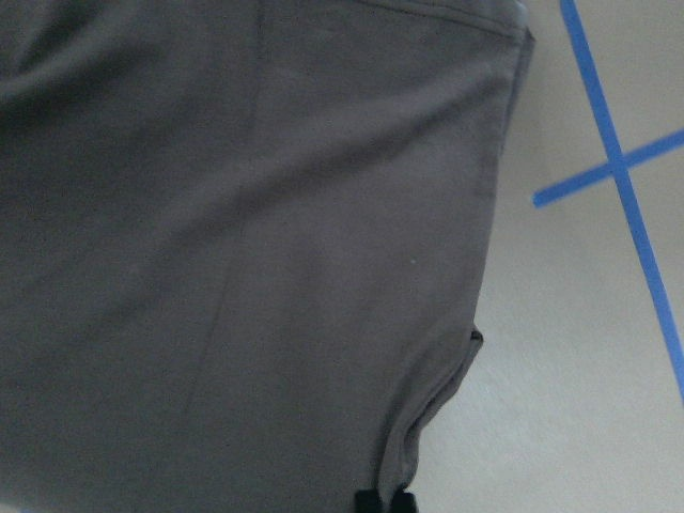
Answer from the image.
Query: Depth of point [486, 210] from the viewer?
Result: 27.5 cm
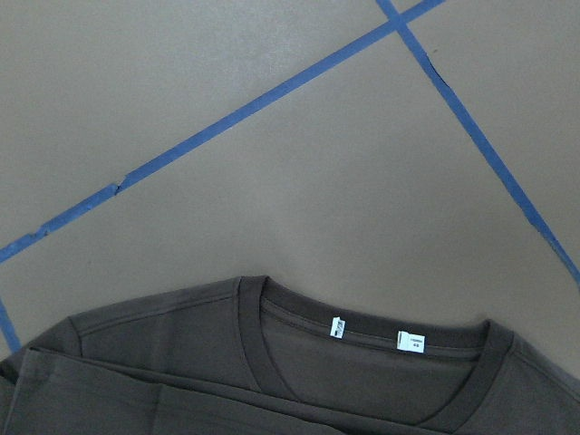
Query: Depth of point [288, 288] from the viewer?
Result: 31.9 cm
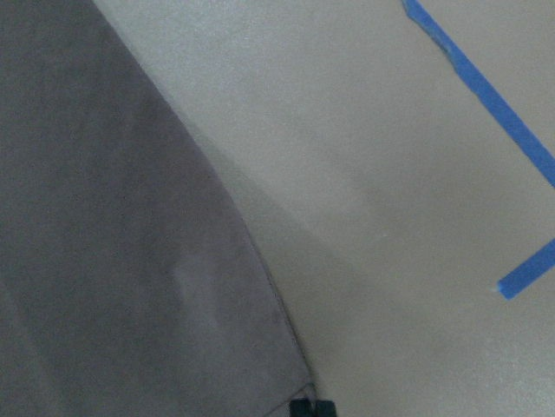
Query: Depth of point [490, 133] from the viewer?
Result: 20.8 cm
